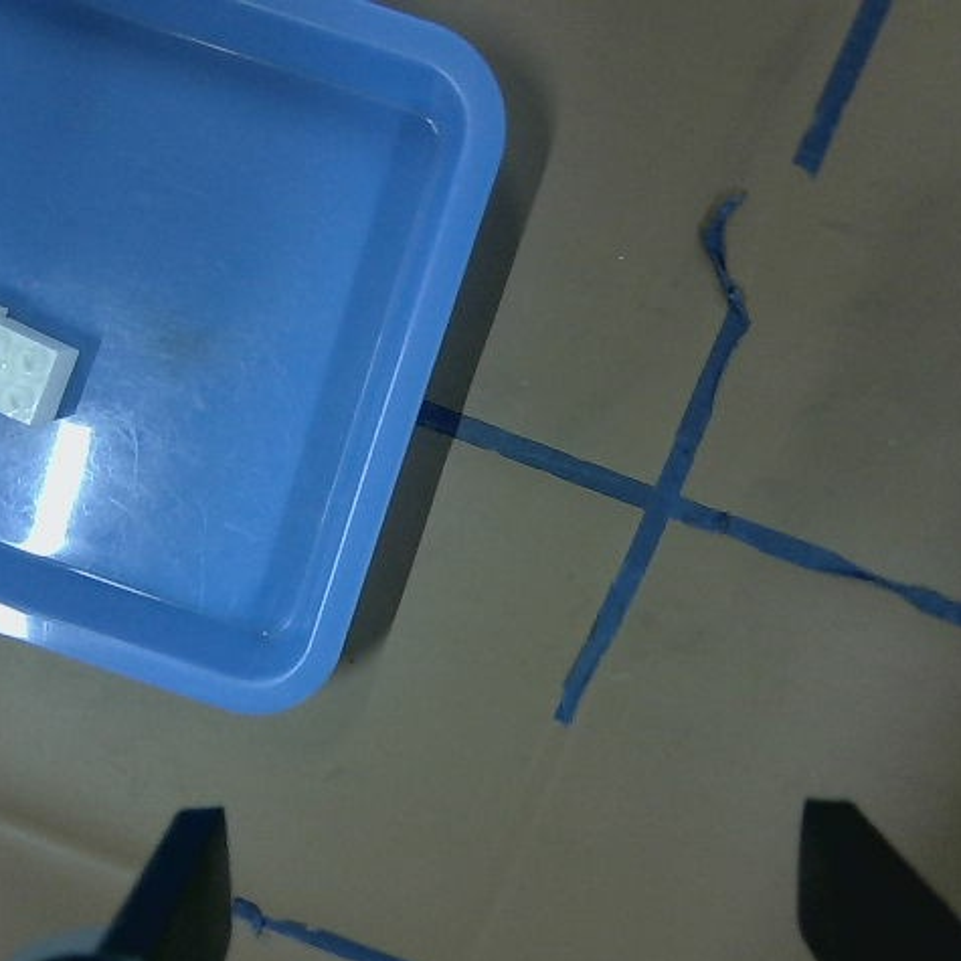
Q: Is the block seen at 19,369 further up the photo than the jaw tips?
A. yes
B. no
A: A.
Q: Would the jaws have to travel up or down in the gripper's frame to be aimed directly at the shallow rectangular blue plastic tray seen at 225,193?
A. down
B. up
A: B.
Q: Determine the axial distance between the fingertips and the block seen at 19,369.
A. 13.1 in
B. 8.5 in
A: B.
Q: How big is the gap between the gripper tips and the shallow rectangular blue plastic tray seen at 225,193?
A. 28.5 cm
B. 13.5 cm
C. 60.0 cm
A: A.
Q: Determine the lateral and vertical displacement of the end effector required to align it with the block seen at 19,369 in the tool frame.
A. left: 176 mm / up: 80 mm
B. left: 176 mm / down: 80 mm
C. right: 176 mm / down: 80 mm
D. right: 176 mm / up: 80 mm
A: A.
